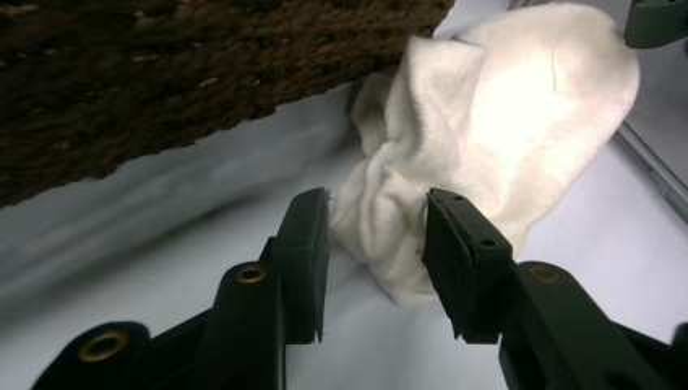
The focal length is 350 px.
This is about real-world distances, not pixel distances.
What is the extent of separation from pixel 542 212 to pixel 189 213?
10.8cm

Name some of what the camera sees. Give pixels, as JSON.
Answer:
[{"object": "crumpled fabric", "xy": [485, 122]}]

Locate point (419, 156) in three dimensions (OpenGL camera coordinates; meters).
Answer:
(0.020, 0.010, -0.093)

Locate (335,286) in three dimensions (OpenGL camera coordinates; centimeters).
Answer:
(-0.3, -3.0, -11.4)

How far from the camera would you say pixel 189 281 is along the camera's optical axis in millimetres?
102

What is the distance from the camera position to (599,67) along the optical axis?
0.149m

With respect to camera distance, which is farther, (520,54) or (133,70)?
(520,54)

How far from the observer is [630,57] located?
148 millimetres

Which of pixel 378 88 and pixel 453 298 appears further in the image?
pixel 378 88

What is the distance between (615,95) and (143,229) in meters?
0.182

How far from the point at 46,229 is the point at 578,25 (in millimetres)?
209

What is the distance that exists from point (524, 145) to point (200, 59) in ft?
0.363

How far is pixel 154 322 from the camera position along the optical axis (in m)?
0.096

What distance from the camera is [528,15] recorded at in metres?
0.146

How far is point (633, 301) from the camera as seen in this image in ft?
0.482

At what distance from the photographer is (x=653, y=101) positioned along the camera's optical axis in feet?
0.668

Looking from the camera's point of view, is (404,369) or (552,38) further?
(552,38)

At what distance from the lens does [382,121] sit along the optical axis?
0.370 feet
